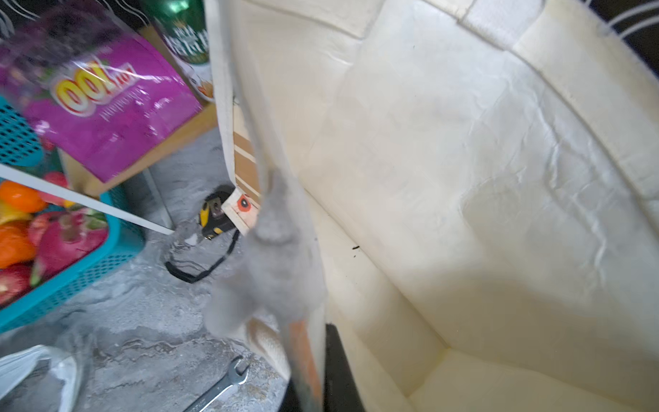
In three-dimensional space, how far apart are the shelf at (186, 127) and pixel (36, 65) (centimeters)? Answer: Close to 12.7 cm.
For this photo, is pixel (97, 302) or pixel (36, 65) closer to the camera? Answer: Pixel (36, 65) is nearer.
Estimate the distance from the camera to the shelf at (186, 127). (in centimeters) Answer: About 27.6 cm.
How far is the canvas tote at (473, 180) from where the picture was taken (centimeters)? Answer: Roughly 20.4 cm.
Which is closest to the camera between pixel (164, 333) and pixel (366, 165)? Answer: That would be pixel (366, 165).
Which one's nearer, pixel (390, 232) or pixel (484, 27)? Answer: Pixel (484, 27), by the look of it.
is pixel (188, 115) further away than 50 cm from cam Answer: no
